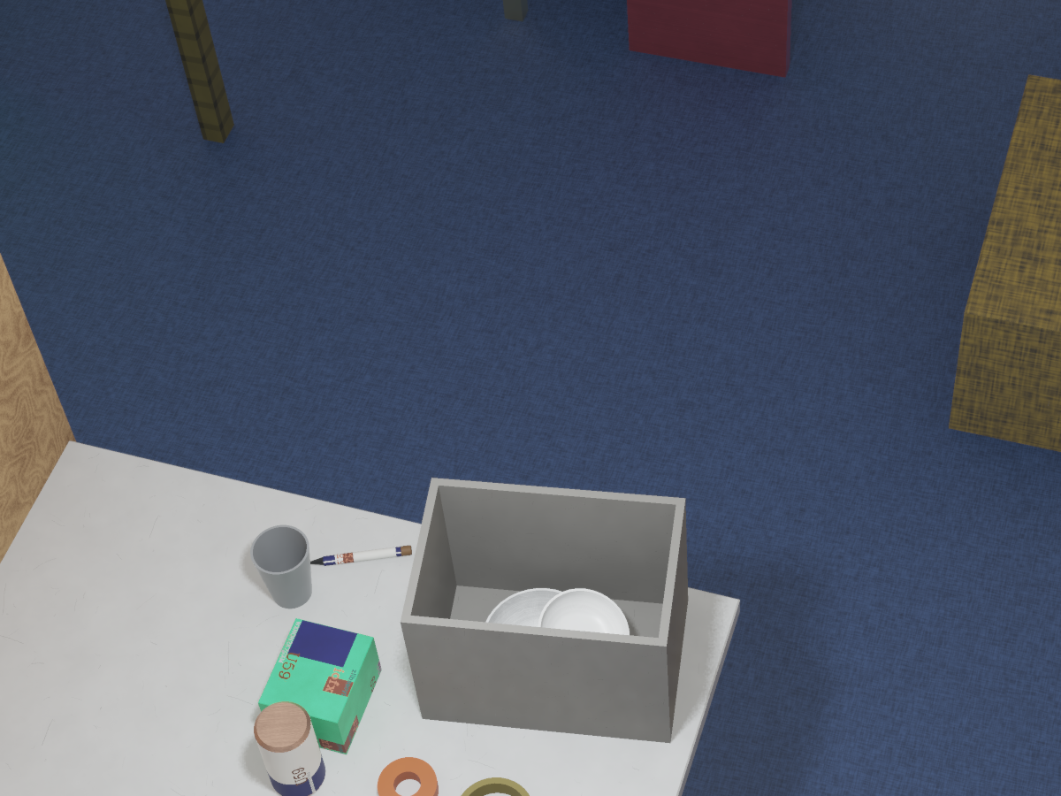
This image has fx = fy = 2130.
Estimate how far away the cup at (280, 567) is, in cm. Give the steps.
Real span ≈ 10.4 cm
Endpoints: (278, 525), (283, 607)
Span in pixels = √((283 − 278)² + (607 − 525)²) = 82 px
Depth = focal length × real span / span in pixels = 2130 × 10.4 / 82 = 270.1 cm
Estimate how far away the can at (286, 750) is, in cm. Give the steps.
Real span ≈ 6.4 cm
Endpoints: (263, 758), (316, 741)
Span in pixels = √((316 − 263)² + (758 − 741)²) = 56 px
Depth = focal length × real span / span in pixels = 2130 × 6.4 / 56 = 243.4 cm
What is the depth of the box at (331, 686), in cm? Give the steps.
Real span ≈ 11.9 cm
Endpoints: (276, 663), (367, 701)
Span in pixels = √((367 − 276)² + (701 − 663)²) = 99 px
Depth = focal length × real span / span in pixels = 2130 × 11.9 / 99 = 256.0 cm
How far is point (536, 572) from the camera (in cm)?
262.4
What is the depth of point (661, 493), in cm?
350.4
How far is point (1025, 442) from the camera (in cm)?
350.2
